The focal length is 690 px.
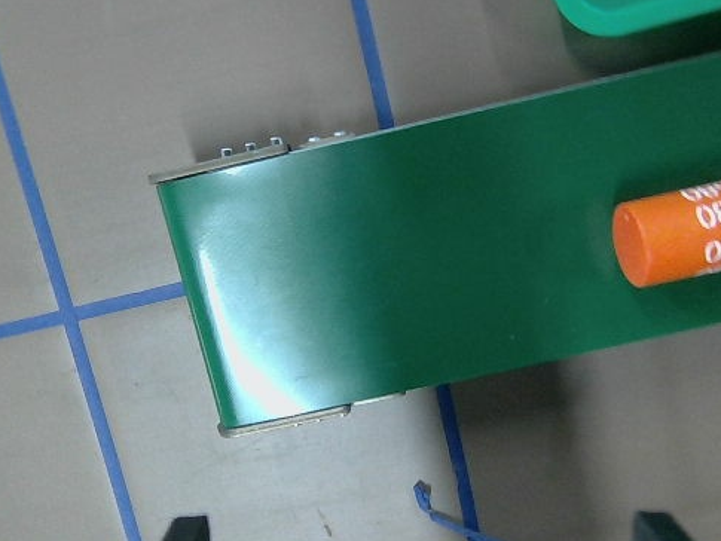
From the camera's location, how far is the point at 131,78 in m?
0.448

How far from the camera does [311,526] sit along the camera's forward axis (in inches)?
19.51

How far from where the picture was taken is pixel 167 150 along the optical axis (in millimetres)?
455

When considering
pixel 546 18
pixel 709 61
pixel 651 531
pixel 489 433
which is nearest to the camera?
pixel 651 531

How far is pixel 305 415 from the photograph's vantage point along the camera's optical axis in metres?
0.409

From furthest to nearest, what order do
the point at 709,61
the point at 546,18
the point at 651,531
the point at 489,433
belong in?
the point at 489,433
the point at 546,18
the point at 709,61
the point at 651,531

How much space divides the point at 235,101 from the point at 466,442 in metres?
0.281

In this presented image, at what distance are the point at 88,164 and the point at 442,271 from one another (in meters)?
0.245

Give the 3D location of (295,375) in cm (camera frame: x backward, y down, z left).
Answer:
(-40.5, 6.2, 3.8)

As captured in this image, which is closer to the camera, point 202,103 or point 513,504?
point 202,103

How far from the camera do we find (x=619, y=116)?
38.1cm

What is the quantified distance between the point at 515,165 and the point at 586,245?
62mm

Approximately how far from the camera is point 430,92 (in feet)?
1.468

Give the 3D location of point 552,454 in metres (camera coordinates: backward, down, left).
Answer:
(-0.485, 0.130, -0.136)

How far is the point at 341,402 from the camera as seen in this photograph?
15.99 inches

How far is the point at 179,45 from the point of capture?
0.445 metres

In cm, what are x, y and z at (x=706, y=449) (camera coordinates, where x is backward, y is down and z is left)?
(-48.4, 12.8, -24.7)

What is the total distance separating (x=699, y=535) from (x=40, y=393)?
1.578 ft

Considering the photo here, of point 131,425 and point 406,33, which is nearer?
point 406,33

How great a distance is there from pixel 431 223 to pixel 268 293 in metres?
0.102

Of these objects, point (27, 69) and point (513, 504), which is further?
point (513, 504)

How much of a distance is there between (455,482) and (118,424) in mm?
241

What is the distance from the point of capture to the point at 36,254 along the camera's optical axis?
1.532 ft
